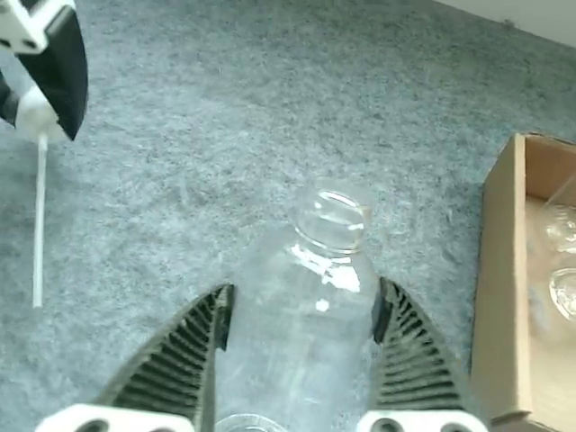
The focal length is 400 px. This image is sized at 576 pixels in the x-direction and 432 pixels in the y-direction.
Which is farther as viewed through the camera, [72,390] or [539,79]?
[539,79]

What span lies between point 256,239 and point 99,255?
3.08 inches

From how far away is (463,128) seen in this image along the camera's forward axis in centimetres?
28.7

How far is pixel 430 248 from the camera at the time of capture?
0.741 ft

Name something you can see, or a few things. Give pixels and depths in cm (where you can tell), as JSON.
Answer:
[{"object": "cardboard box", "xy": [499, 271], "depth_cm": 19.0}, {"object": "clear bottle", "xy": [301, 310]}]

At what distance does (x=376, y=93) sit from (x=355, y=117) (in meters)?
0.03

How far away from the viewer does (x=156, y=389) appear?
8.0 centimetres

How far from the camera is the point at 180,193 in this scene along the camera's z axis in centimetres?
23.0

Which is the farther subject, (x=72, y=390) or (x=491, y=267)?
(x=491, y=267)

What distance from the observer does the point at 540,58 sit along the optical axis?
350mm

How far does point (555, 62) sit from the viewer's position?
1.145 feet

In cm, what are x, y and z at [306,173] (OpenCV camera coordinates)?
(0.5, -2.7, 24.8)

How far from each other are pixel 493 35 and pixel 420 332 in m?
0.35

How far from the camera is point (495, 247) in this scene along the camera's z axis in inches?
8.03

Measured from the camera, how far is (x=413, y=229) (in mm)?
233

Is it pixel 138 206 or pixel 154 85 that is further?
pixel 154 85

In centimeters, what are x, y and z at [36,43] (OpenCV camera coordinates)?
(-8.7, -5.8, 13.5)

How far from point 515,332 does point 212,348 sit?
12.2 centimetres
